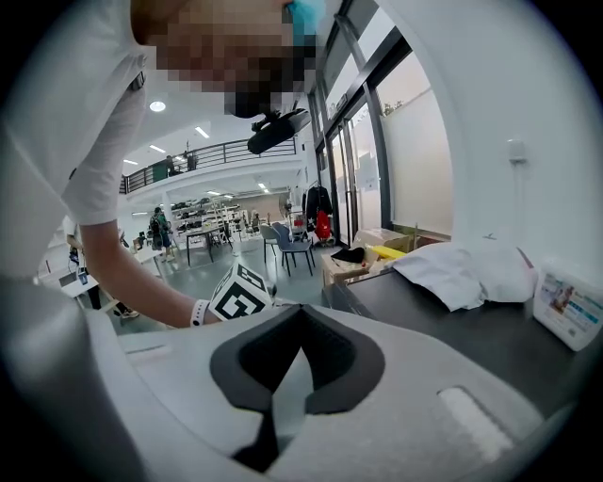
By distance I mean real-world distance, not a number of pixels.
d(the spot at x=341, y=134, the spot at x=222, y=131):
4.44 meters
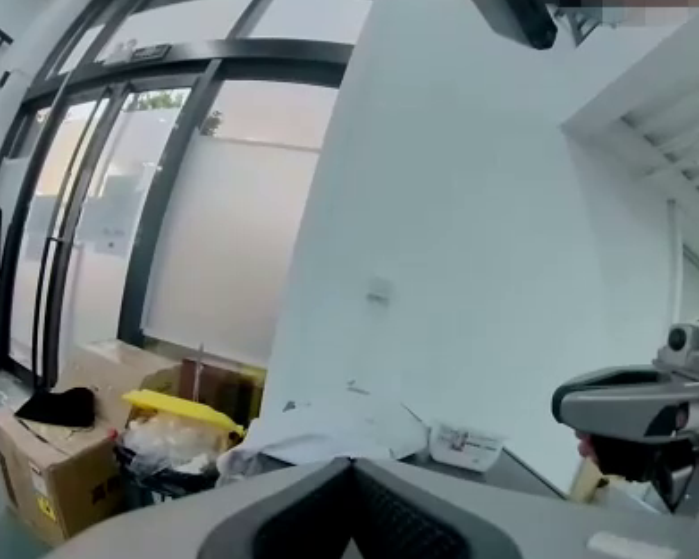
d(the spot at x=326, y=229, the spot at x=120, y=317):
1.31 meters
